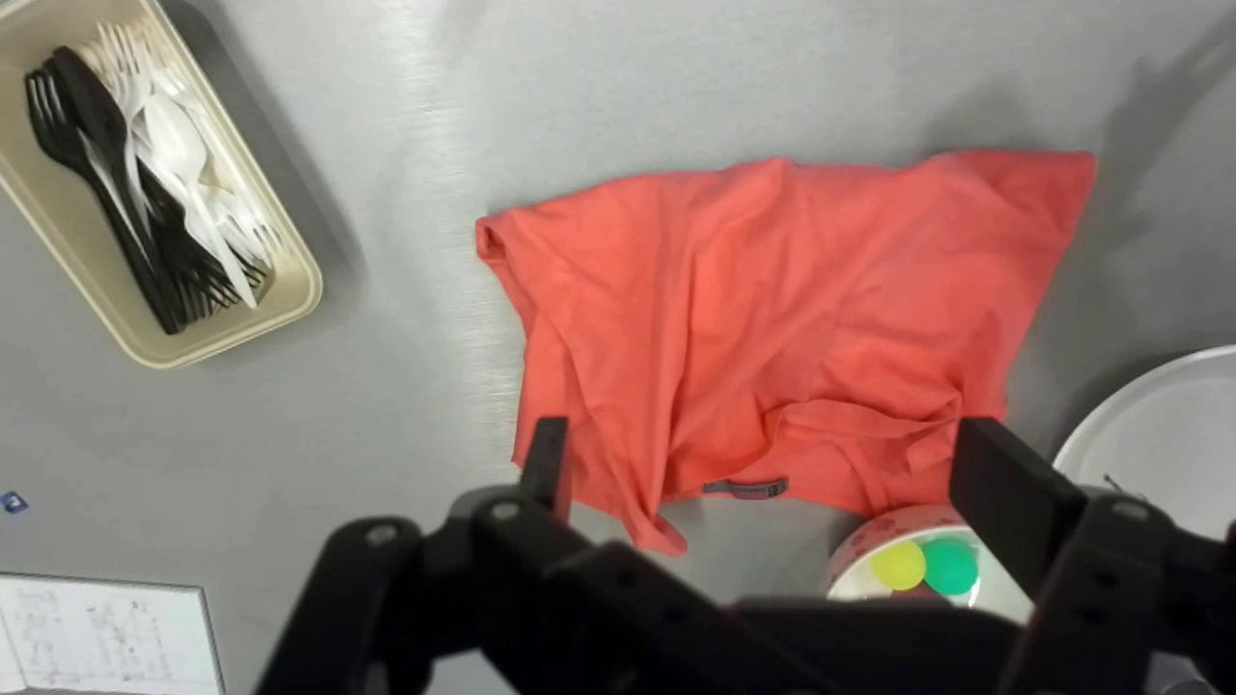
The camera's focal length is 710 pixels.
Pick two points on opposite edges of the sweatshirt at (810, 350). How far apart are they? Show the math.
Actual span ≈ 33.7 cm
Edges: (524, 372), (1025, 334)
Apparent span = sqrt((1025 - 524)^2 + (372 - 334)^2) = 502 px
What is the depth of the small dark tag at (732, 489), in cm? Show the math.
Actual span ≈ 6.5 cm
Edges: (702, 491), (787, 488)
Apparent span = sqrt((787 - 702)^2 + (491 - 488)^2) = 85 px
Distance from the camera = focal length * actual span / apparent span = 710 * 6.5 / 85 = 54.3 cm
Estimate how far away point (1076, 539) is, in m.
0.102
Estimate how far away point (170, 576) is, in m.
0.613
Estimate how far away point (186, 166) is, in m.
0.459
